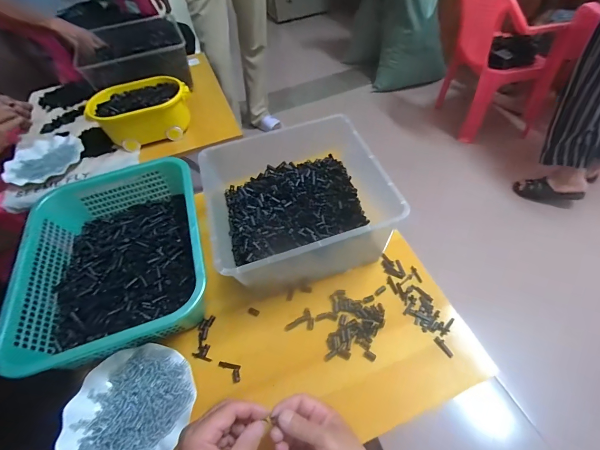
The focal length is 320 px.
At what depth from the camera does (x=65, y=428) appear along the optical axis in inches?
17.80

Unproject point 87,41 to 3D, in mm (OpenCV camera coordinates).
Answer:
(-751, -649, 1237)

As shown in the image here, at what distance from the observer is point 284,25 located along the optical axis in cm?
253.2

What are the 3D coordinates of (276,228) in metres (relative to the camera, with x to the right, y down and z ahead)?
(-0.041, 0.009, 0.585)

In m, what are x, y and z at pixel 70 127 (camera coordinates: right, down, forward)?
(-0.660, -0.279, 0.996)

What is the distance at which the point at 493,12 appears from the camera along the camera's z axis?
1.12 m

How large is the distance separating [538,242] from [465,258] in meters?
0.30

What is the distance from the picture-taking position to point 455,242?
4.817 ft

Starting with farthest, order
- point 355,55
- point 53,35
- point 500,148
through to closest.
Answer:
point 355,55 > point 500,148 > point 53,35

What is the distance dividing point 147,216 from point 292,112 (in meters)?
1.23

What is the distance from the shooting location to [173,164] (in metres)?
0.70

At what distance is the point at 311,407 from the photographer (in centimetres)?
37.6

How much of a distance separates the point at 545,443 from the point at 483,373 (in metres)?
1.17

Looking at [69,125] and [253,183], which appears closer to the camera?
[253,183]

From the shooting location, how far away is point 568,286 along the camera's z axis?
119.2 cm

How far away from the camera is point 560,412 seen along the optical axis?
1135 mm

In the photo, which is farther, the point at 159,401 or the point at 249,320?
the point at 249,320

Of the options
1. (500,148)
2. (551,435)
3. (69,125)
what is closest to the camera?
(69,125)

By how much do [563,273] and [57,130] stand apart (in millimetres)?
1862

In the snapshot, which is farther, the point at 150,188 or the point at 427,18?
the point at 427,18

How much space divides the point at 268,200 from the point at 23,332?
42.7 centimetres

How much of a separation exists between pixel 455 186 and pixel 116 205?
1375mm

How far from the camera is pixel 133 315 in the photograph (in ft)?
1.68
